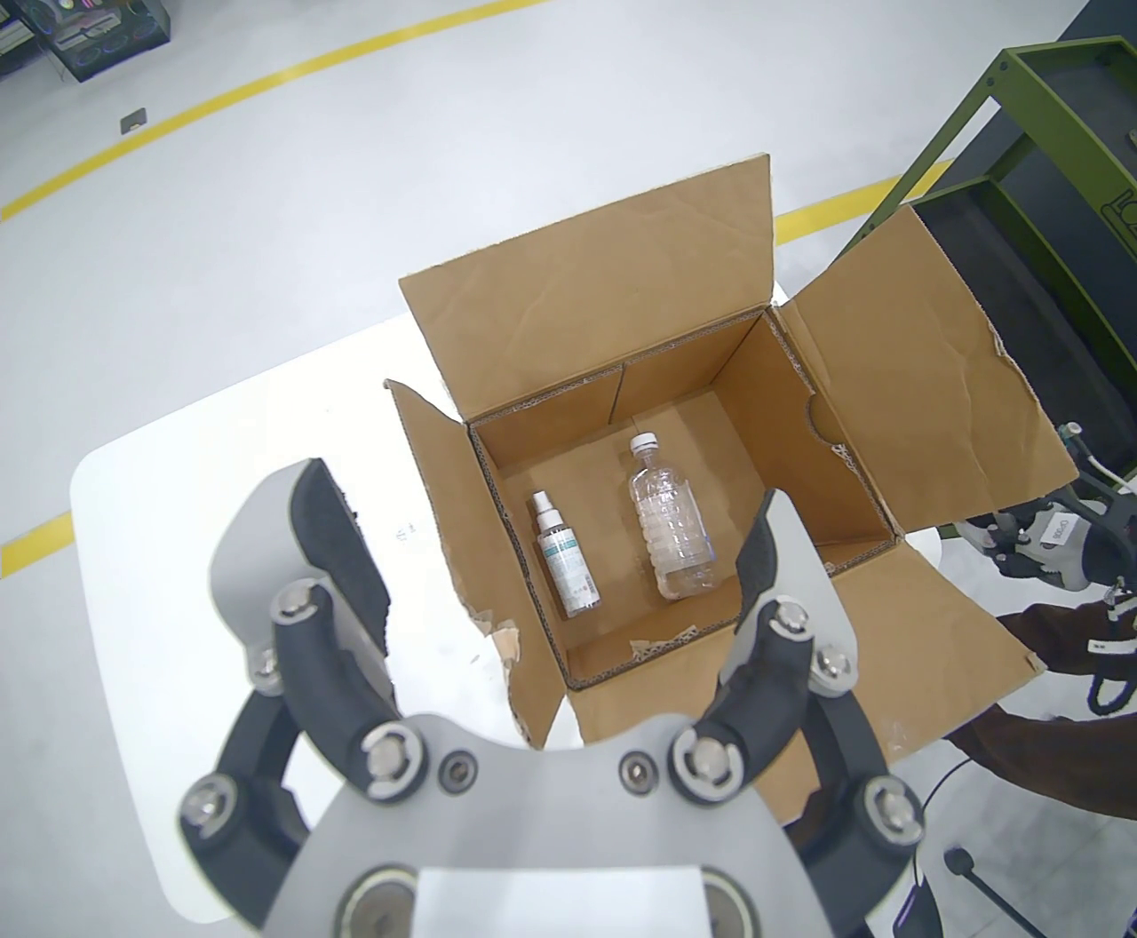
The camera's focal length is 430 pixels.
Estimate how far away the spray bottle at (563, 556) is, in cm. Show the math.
Real size ~ 13.9 cm
Edge pixels: (538, 491), (585, 611)
Apparent size = sqrt((585 - 538)**2 + (611 - 491)**2) = 129 px
Depth = focal length * real size / apparent size = 430 * 13.9 / 129 = 46.3 cm
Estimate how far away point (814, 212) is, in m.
1.34
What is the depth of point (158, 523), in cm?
51.2
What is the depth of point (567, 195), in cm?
135.1
